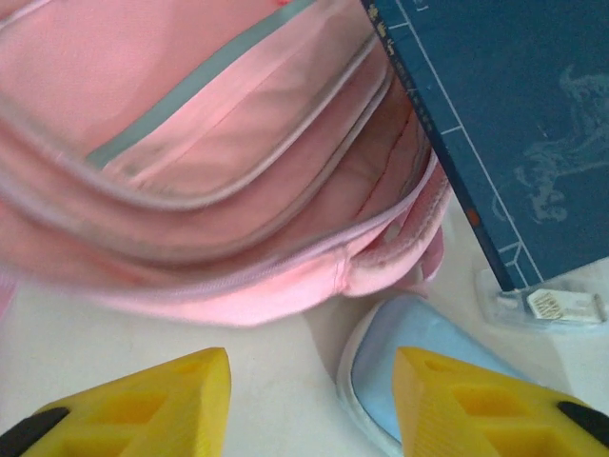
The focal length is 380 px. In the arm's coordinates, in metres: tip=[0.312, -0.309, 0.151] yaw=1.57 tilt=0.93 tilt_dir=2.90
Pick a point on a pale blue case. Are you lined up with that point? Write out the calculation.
Pale blue case: at (381, 366)
Where the gripper would land, going straight down: (240, 388)
Gap right in the image ≈ 0.071 m
Gap up in the image ≈ 0.010 m
Image right, in the arm's axes = (cos(yaw), sin(yaw)) = (cos(1.57), sin(1.57)) = (0.001, 1.000)
Image up, in the arm's axes = (-sin(yaw), cos(yaw)) = (-1.000, 0.001)
Move = gap right × image right + gap up × image up = 0.071 × (0.001, 1.000) + 0.010 × (-1.000, 0.001) = (-0.010, 0.071) m
New position = tip + move = (0.312, -0.309) + (-0.010, 0.071) = (0.302, -0.238) m
Length of the move = √((-0.010)² + 0.071²) = 0.072 m
Lined up (within 0.02 m)? 0.072 ≥ 0.02, so no
